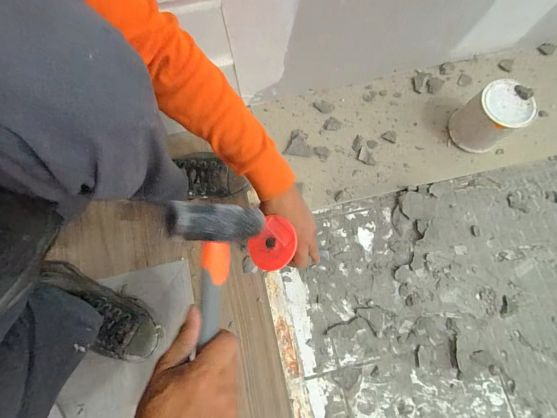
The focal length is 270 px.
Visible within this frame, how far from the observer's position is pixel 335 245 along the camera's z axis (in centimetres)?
58.5

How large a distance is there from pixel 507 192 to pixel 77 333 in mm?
886

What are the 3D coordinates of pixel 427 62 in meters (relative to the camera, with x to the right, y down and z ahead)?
(0.359, -0.352, 0.648)

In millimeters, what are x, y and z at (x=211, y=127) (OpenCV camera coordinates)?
(-85, -103, 342)

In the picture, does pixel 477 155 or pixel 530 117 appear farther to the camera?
pixel 477 155

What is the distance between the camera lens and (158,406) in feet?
0.777

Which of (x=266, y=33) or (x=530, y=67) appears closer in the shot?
(x=266, y=33)

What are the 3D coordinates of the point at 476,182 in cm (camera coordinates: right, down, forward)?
(44.9, -6.1, 61.1)

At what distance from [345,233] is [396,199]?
13.8 centimetres

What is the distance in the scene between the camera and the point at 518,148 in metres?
0.623

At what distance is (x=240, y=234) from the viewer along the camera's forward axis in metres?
0.281

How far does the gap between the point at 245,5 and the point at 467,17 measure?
44.9 cm

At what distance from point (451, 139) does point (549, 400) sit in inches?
21.65

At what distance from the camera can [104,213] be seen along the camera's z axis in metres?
0.607

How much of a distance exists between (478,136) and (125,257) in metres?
0.791

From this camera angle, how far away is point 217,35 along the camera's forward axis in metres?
0.434

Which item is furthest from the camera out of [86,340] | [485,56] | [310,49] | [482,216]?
[485,56]

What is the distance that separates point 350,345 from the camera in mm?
541

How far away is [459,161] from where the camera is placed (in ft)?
2.004

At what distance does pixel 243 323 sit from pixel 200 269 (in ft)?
0.476

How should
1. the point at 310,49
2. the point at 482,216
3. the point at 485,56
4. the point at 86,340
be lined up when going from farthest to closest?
the point at 485,56, the point at 482,216, the point at 310,49, the point at 86,340

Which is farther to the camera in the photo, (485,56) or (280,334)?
(485,56)

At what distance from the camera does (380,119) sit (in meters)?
0.633
